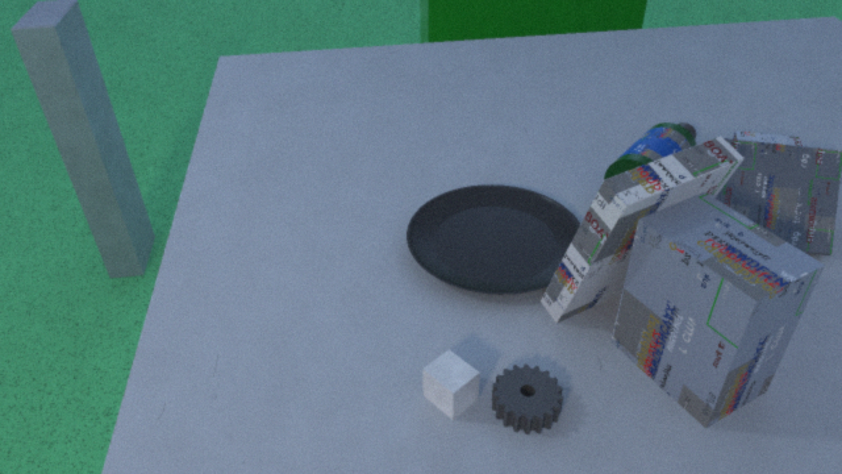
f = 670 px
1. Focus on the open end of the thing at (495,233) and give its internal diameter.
about 0.19 m
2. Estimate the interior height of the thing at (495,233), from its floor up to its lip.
about 0.01 m
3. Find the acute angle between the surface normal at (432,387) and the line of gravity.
about 90°
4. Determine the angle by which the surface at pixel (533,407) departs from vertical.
about 90°
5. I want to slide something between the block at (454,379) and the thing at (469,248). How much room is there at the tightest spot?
about 0.10 m
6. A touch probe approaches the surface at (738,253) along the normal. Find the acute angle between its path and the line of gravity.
about 0°
